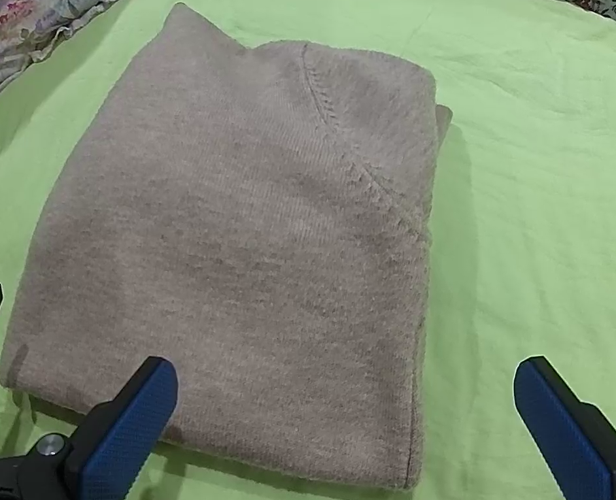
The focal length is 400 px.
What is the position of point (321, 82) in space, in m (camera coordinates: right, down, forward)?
(0.007, -0.105, 0.239)

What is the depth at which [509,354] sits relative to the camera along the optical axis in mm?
192

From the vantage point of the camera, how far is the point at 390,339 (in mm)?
159

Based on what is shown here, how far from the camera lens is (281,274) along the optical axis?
18.0 cm

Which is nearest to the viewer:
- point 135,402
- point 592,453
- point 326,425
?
point 592,453

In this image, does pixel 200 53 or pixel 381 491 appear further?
pixel 200 53

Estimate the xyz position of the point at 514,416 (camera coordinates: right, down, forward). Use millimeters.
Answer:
(103, 86, 174)

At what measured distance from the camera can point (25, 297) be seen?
0.609 ft

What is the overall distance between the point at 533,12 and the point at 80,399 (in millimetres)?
512

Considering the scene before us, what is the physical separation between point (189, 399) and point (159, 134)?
137 mm

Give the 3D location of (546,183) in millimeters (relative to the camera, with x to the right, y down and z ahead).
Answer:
(166, -47, 245)

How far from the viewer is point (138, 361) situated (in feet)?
0.55

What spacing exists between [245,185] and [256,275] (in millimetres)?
46

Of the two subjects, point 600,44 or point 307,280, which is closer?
point 307,280

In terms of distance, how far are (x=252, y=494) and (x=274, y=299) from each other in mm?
96

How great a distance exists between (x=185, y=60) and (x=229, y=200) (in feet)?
0.40

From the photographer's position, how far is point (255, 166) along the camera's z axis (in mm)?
200

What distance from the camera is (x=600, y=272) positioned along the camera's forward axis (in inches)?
8.02

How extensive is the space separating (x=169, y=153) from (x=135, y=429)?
0.491 ft

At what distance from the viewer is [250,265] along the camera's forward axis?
182 millimetres

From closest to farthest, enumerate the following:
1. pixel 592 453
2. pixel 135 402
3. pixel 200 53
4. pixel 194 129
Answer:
pixel 592 453, pixel 135 402, pixel 194 129, pixel 200 53

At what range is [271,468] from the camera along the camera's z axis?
150 mm
